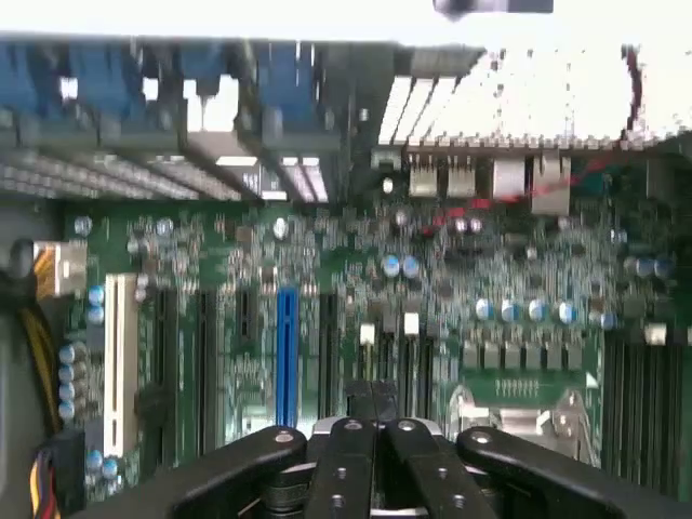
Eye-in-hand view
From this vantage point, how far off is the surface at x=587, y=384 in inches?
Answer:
About 8.5 in.
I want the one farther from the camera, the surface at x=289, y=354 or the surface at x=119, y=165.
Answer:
That's the surface at x=289, y=354.
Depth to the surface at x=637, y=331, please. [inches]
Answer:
7.9 in, roughly.
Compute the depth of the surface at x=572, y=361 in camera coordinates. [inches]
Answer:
I'd estimate 8.2 in.
